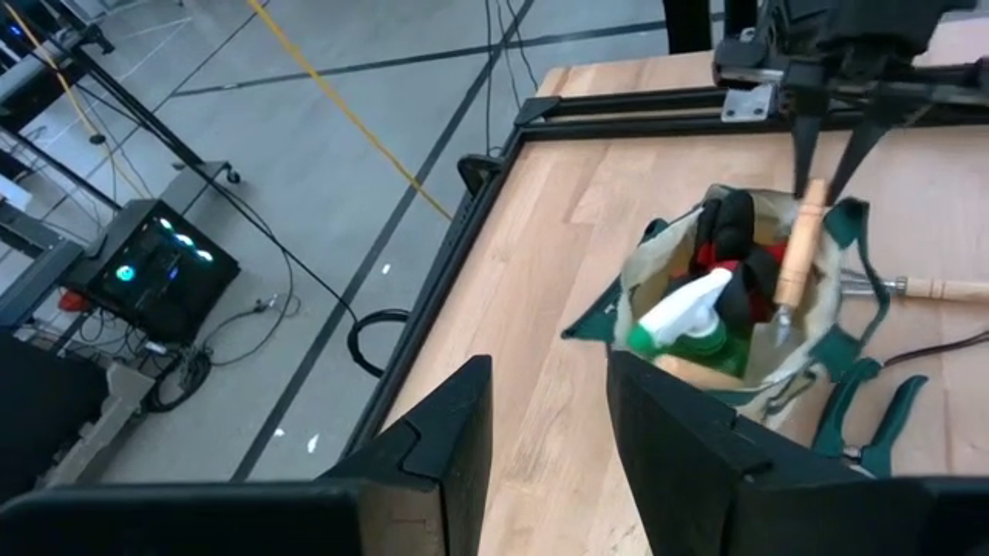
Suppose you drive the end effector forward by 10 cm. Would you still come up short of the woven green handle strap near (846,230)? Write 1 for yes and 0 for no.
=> 1
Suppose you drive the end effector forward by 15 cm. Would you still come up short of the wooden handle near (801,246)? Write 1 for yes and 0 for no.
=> 1
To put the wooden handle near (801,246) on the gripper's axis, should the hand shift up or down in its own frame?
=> Down.
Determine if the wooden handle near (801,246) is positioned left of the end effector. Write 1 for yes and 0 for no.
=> 0
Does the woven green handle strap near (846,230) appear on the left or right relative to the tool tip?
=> Right.
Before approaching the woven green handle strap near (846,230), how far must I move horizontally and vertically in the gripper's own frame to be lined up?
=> 23.1 cm right and 2.8 cm down.
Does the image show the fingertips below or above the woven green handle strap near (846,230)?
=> Below.
